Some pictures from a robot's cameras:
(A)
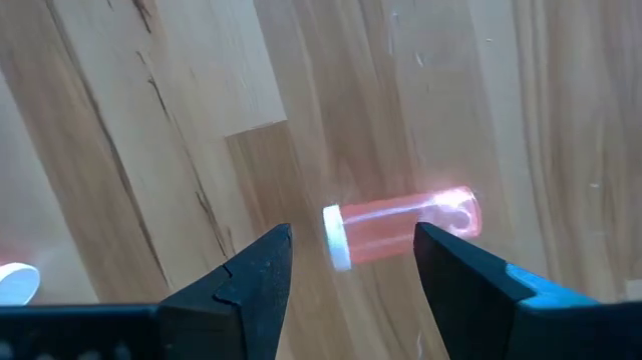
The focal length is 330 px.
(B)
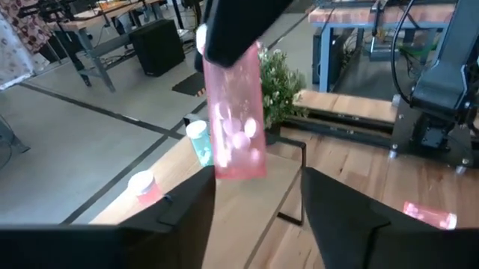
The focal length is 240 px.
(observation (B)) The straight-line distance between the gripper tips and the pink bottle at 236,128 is 27 mm.
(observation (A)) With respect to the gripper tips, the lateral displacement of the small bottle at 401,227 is 22 mm to the right.
